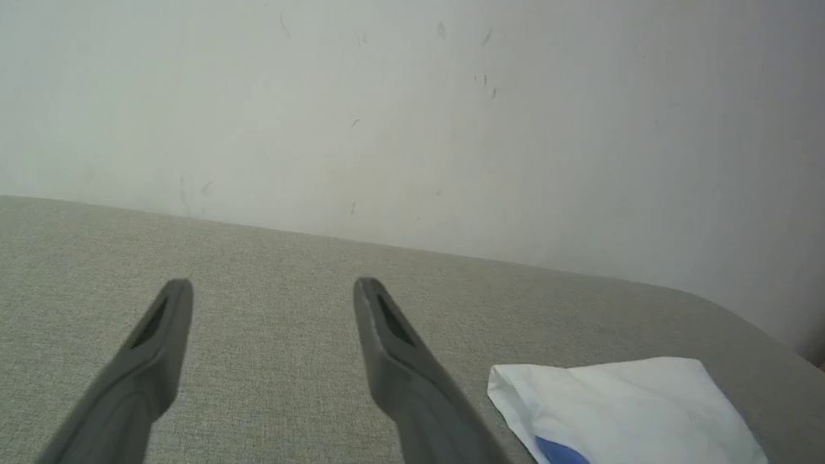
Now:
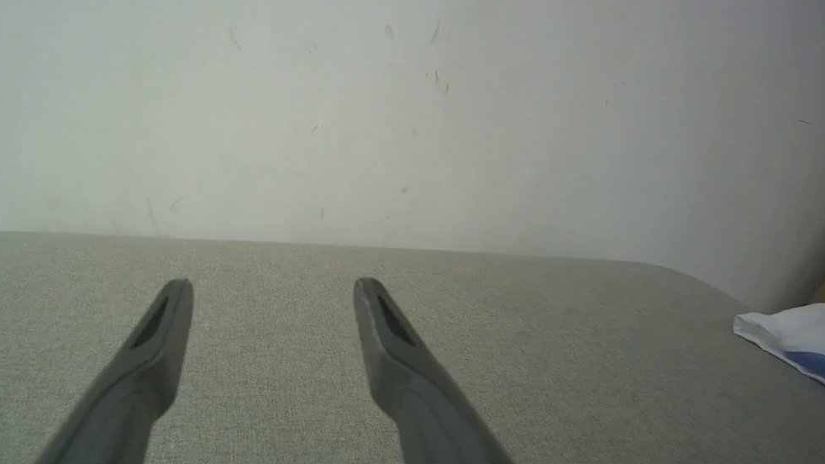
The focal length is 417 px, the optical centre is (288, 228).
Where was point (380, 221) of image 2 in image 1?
[410, 222]
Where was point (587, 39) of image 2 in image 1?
[643, 55]
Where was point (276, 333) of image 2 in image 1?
[309, 323]
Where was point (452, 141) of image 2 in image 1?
[492, 148]
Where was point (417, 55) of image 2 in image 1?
[466, 57]
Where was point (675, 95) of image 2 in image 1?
[726, 121]
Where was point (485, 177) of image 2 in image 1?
[522, 187]
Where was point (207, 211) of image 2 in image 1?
[238, 196]
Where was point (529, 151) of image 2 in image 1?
[570, 165]
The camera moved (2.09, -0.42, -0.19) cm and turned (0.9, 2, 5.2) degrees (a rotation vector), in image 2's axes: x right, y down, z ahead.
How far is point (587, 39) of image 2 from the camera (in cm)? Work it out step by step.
In image 1: (643, 55)
Lens distortion: too large to triangulate
Estimated depth ≈ 56.7 cm
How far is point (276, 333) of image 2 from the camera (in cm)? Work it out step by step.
In image 1: (309, 323)
Lens distortion: small
Corrected for the turn = (309, 323) rotated by (-0.9, -2, -5.2) degrees = (303, 328)
Parallax in x = 303 - 276 = 27 px
Pixels from centre = 303 - 288 = 15 px
Depth = (focal length · move right - pixels from centre · move ahead) / parallax = (417 · 2.09 - 15 · (-0.19)) / 27 = (871.53 - (-2.85)) / 27 = 874.38 / 27 = 32.4 cm
